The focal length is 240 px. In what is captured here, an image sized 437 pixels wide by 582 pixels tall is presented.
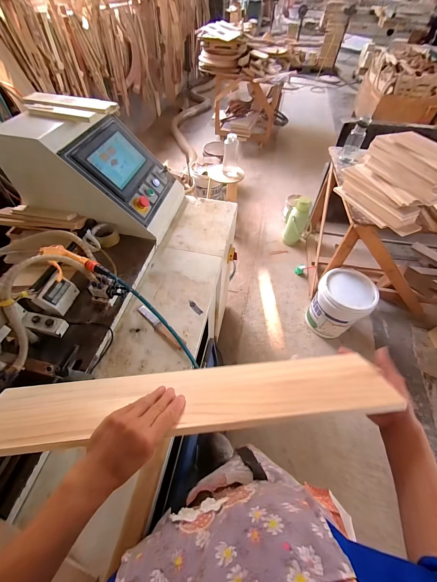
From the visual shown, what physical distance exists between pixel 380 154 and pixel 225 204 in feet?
2.23

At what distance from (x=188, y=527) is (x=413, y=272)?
183.7cm

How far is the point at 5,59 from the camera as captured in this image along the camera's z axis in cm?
136.4

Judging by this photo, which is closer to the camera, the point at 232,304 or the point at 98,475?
the point at 98,475

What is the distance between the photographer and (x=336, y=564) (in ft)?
0.63

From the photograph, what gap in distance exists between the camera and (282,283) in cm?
176.1

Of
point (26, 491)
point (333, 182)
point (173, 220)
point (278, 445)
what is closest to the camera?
point (26, 491)

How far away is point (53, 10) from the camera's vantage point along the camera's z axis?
1600 millimetres

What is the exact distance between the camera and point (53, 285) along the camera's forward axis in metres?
0.64

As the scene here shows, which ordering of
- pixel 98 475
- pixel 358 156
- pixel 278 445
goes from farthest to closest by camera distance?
pixel 358 156
pixel 278 445
pixel 98 475

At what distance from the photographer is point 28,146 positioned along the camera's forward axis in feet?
2.63

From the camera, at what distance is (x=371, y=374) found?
0.42 metres

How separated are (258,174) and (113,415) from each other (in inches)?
107.11

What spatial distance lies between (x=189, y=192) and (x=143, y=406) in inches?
70.94

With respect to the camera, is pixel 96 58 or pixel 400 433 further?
pixel 96 58

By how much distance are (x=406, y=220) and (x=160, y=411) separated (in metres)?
1.16

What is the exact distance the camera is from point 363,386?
41.8 cm

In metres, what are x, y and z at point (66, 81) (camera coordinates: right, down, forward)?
(-1.123, -1.551, 1.765)

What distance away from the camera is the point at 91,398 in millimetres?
436

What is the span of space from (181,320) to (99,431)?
40.0 cm

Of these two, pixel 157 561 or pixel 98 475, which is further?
pixel 98 475

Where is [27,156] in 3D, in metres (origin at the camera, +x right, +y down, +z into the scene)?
(-0.648, -0.457, 0.811)

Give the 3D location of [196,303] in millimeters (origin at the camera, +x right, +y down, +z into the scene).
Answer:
(-66, 37, 734)
